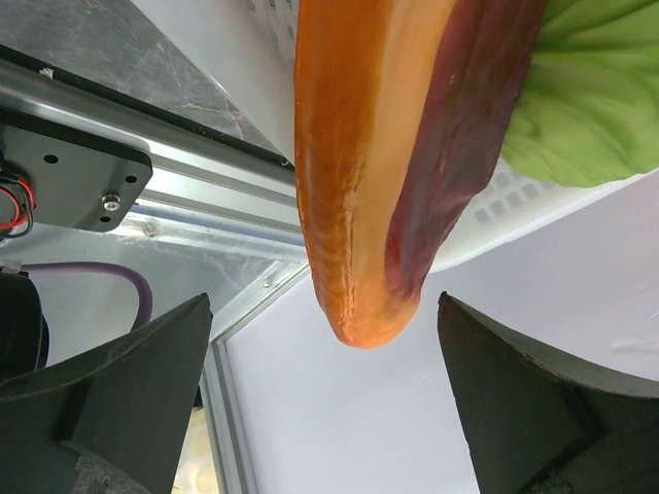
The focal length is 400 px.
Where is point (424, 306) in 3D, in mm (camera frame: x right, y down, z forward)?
(82, 49, 340)

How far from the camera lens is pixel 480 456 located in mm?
108

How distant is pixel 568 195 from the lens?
0.735 feet

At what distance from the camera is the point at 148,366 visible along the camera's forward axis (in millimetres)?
98

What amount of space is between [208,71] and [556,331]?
0.27m

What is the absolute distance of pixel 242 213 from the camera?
31.0cm

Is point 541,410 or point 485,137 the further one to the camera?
point 485,137

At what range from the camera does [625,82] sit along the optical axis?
0.11 metres

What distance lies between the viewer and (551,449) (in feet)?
0.24

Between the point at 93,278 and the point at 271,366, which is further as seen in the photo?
the point at 271,366

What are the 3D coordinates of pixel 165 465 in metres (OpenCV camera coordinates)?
(-0.044, 0.059, 0.107)

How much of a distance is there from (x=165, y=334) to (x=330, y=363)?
1.042 feet

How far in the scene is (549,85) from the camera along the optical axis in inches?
4.82

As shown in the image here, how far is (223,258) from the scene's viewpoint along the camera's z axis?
353 millimetres

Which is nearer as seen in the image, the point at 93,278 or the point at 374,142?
the point at 374,142

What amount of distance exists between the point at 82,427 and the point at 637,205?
0.30 meters

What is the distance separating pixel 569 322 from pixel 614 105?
193 mm

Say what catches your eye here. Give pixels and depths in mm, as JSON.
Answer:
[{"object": "green cabbage", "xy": [597, 93], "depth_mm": 115}]
